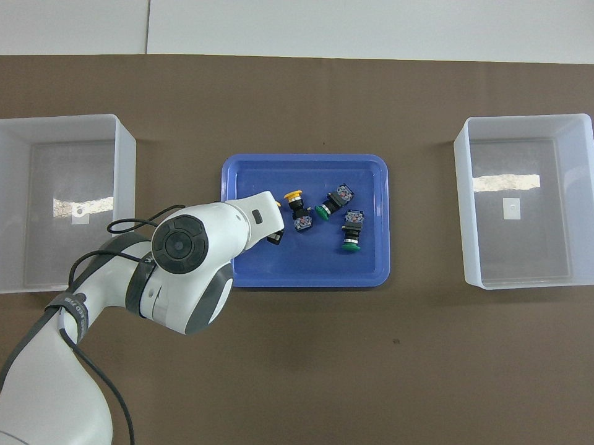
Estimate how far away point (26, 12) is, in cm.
94.4
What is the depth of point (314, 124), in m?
0.91
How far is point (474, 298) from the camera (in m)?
0.86
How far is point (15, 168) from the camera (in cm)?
85.7
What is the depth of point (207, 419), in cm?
82.3
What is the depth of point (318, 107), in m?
0.92
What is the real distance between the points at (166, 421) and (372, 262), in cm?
50.7
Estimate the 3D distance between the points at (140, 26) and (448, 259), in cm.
84.1
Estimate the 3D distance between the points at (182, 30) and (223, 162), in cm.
32.0
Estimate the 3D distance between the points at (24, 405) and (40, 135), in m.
0.69
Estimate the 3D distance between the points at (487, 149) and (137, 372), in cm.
84.3
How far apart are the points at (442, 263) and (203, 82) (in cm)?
64.0
